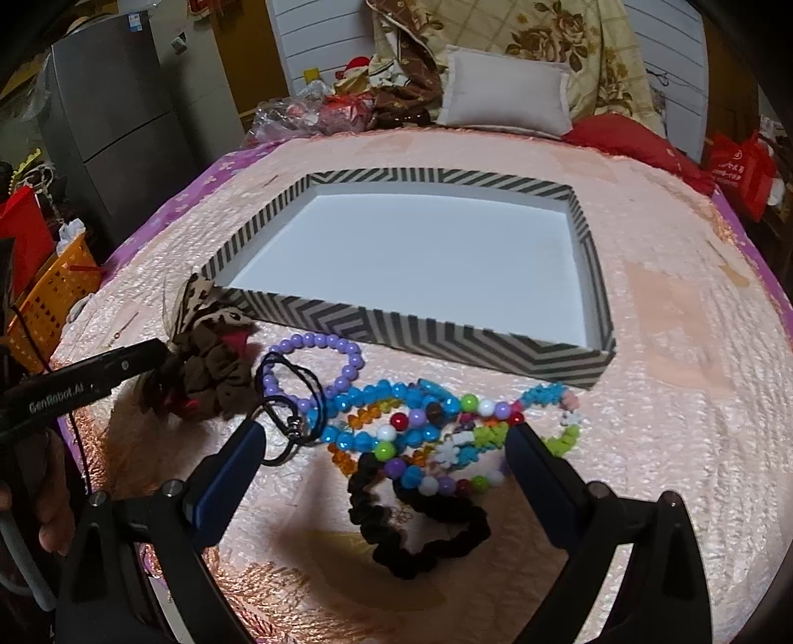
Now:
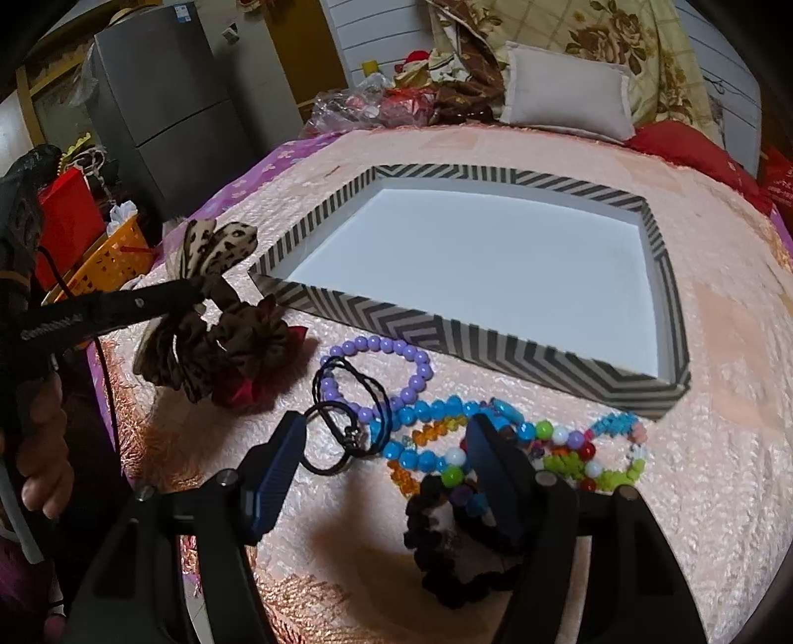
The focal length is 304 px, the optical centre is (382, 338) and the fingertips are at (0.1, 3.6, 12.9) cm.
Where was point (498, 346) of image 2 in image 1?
[419, 330]
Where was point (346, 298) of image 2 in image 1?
[280, 299]
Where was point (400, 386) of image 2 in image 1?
[334, 377]
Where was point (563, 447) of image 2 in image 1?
[492, 418]
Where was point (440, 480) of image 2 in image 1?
[374, 456]
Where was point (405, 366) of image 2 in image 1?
[338, 359]
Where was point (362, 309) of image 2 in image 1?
[295, 308]
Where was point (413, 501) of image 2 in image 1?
[353, 479]
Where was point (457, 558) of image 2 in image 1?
[403, 531]
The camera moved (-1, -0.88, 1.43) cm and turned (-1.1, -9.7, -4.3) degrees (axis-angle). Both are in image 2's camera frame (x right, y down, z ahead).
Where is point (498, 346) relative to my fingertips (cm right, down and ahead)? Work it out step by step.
Match in image 1: (419, 330)
Lens distortion: too large to triangulate
Depth ≈ 14.6 cm
Right of the camera ≈ 5.8 cm
Down from the camera ≈ 0.4 cm
Offset = (right, down, depth) - fingertips = (5.8, 0.4, 14.6) - (0.1, 3.6, 12.9) = (5.7, -3.2, 1.7) cm
Between the fingers? no
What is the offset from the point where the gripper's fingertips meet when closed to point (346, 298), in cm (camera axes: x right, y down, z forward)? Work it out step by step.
Match in image 1: (280, 299)
Lens distortion: small
With the camera's turn undone = (280, 299) rotated by (1.1, 9.7, 4.3) degrees = (338, 289)
Disparity in y = 289 - 298 = -9 px, too small to triangulate
Depth ≈ 19.0 cm
Right of the camera = (x - centre x) * depth / focal length = (346 - 382) * 19.0 / 304 = -2.2 cm
Down from the camera = (y - centre y) * depth / focal length = (298 - 338) * 19.0 / 304 = -2.5 cm
Offset = (right, down, depth) - fingertips = (-2.2, -2.5, 19.0) - (0.1, 3.6, 12.9) = (-2.3, -6.1, 6.1) cm
Between the fingers? no
